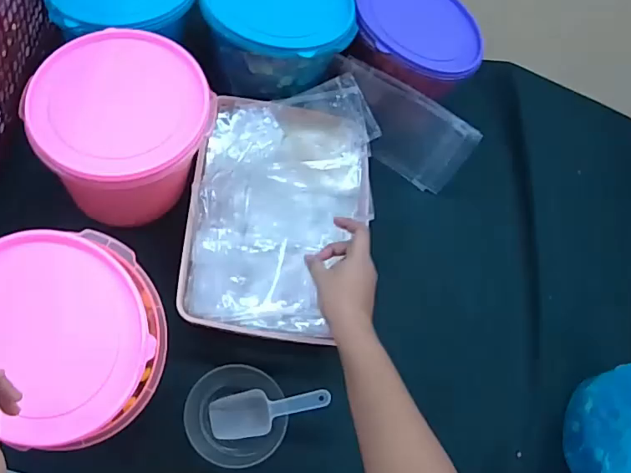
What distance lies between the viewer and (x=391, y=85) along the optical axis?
0.722m

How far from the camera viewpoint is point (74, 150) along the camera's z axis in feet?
1.656

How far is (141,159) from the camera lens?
52.2 centimetres

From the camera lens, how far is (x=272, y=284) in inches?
25.48

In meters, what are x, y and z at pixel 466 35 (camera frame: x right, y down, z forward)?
(0.250, -0.300, 0.723)

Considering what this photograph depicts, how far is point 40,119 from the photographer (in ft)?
1.637

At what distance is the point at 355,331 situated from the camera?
525 mm

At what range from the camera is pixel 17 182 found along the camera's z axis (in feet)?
2.082

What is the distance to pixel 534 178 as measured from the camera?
33.09 inches

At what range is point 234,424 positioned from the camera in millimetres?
593

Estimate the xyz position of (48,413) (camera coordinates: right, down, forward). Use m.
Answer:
(-0.230, 0.159, 0.389)
